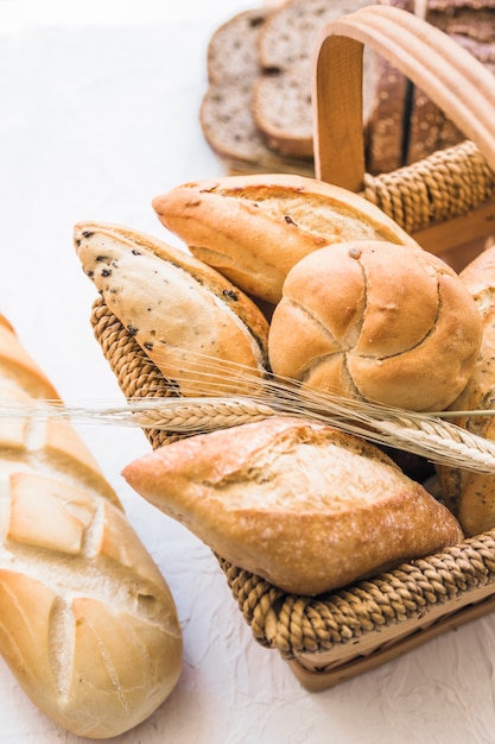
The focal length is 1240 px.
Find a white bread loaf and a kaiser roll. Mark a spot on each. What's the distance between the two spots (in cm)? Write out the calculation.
White bread loaf: pixel (294, 503), depth ≈ 54.2 cm
Kaiser roll: pixel (375, 326), depth ≈ 56.8 cm
Difference across the image ≈ 8.7 cm
Depth difference = 56.8 - 54.2 = 2.6 cm
Straight-line distance = √(difference across the image² + depth difference²) = √(8.7² + 2.6²) = 9.1 cm
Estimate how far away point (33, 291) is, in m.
0.813
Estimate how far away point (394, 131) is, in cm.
83.6
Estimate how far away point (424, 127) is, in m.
0.829
